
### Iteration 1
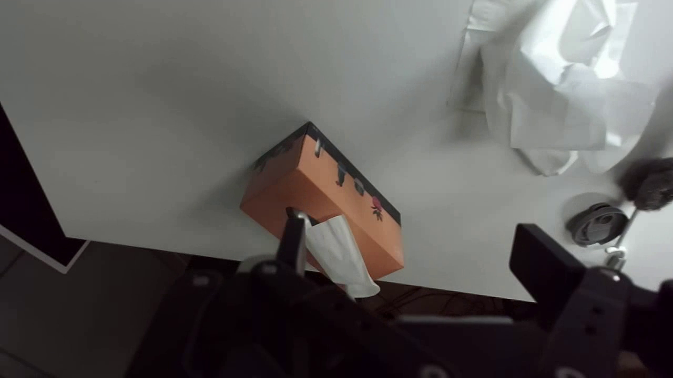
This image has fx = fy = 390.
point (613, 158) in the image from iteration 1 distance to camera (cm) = 45.2

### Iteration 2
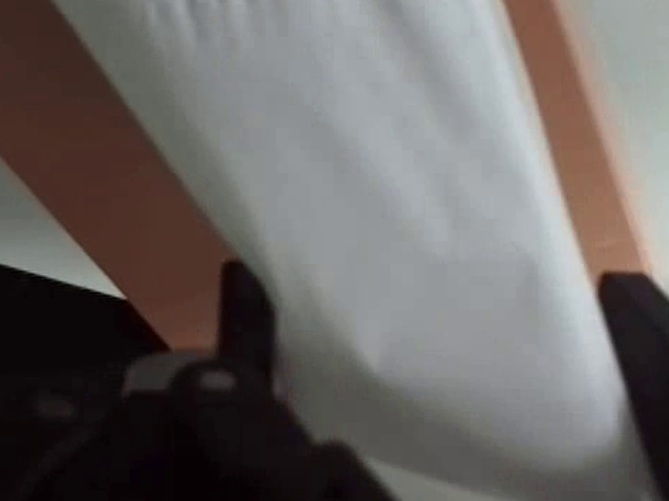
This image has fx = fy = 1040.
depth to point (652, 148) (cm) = 37.6
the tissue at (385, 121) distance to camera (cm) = 14.0
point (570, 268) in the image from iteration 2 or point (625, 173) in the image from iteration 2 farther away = point (625, 173) in the image from iteration 2
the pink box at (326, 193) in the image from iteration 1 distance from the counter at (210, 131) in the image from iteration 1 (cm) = 23.4
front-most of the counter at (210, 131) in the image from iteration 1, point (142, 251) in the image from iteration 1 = counter at (210, 131) in the image from iteration 1
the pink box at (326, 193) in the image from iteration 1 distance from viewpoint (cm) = 50.2
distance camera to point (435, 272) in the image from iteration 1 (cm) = 78.4
